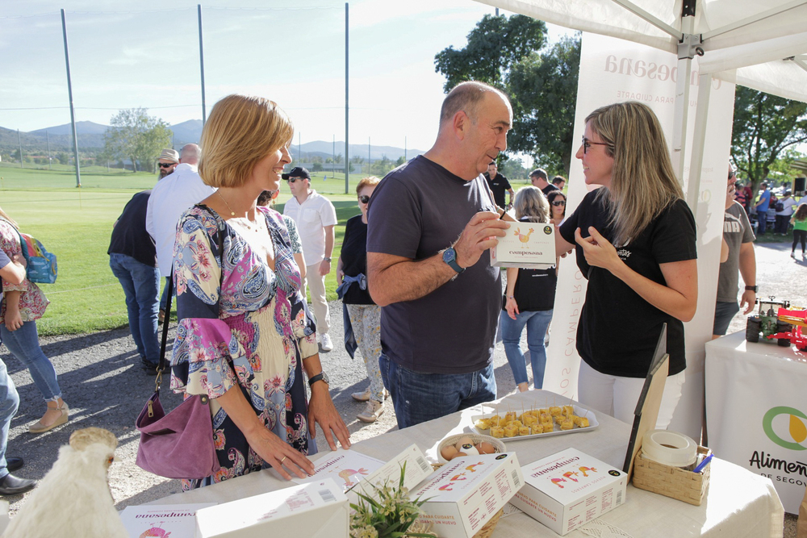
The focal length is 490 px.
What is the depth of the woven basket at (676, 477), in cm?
145.9
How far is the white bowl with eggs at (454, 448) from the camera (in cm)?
153.6
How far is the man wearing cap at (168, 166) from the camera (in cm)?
568.8
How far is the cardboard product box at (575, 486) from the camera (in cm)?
137.6
